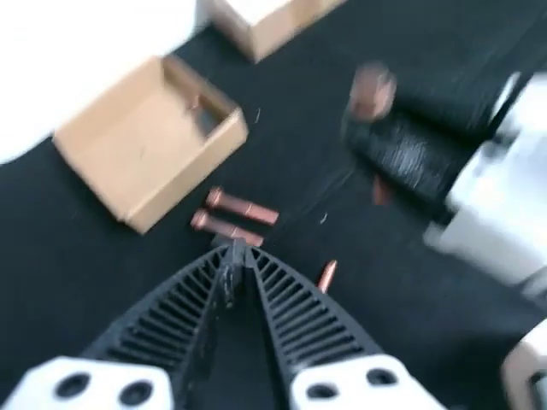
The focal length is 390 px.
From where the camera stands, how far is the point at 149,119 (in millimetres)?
470

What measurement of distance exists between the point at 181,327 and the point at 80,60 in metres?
0.46

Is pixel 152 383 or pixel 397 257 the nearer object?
pixel 152 383

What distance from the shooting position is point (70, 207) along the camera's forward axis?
437 millimetres

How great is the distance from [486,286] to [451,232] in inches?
7.77

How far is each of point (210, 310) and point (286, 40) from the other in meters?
0.45

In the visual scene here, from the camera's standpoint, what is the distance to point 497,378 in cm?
29.2

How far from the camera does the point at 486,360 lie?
0.979 feet

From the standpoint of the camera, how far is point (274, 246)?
372 mm

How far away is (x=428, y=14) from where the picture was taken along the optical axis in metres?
0.47

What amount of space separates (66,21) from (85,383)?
456 millimetres

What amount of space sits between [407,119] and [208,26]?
42.2cm

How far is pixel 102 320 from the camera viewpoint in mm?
374

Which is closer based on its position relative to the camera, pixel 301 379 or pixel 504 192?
pixel 301 379

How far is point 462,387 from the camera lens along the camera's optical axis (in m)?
0.29

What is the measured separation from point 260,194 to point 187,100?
0.16 metres

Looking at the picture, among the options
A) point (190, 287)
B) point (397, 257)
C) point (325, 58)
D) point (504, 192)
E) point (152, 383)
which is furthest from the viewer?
point (325, 58)

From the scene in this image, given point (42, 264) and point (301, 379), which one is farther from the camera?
point (42, 264)

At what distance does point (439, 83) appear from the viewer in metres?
0.42

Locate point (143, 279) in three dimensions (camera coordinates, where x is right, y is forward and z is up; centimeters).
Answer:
(-13.0, 38.4, -7.4)

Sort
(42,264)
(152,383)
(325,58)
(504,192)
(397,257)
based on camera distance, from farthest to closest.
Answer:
1. (325,58)
2. (42,264)
3. (397,257)
4. (504,192)
5. (152,383)

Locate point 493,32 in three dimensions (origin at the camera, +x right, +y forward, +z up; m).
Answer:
(0.247, 0.435, 0.196)

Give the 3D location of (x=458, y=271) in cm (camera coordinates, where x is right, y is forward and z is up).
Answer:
(15.7, 33.0, -5.6)
